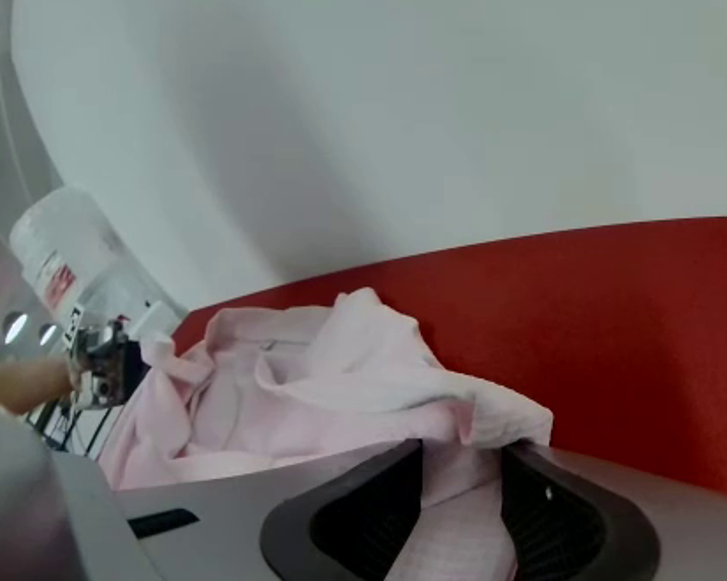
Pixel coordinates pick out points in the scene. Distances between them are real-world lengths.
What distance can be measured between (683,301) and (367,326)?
0.664 ft

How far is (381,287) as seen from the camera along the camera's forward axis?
0.268m

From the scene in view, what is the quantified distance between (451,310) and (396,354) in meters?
0.058

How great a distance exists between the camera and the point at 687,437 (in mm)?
44

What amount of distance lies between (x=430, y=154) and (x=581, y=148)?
0.117 m

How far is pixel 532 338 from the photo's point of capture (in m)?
0.129

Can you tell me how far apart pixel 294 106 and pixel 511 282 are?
0.247 m

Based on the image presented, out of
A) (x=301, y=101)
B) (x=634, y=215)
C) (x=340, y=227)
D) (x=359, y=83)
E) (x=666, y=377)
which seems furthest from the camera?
(x=340, y=227)

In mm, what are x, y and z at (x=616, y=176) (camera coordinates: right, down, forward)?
(173, -91, 128)

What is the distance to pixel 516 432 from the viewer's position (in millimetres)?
88

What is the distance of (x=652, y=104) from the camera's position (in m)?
0.086

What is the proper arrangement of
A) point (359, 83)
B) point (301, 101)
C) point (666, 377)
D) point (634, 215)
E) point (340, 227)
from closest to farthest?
point (666, 377), point (634, 215), point (359, 83), point (301, 101), point (340, 227)

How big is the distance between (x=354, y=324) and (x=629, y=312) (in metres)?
0.179

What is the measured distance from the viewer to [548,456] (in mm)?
69

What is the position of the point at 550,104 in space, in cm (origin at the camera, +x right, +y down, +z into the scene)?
(11.3, -13.1, 13.0)

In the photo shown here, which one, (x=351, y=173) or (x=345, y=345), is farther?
(x=351, y=173)

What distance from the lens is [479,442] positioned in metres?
0.091

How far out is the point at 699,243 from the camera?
8.6 centimetres

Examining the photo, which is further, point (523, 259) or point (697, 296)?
point (523, 259)

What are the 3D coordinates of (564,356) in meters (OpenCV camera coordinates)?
(0.103, 0.035, 0.109)

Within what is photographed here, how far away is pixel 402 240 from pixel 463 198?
8.2 cm

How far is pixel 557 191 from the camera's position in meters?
0.162

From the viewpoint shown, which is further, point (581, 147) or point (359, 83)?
point (359, 83)
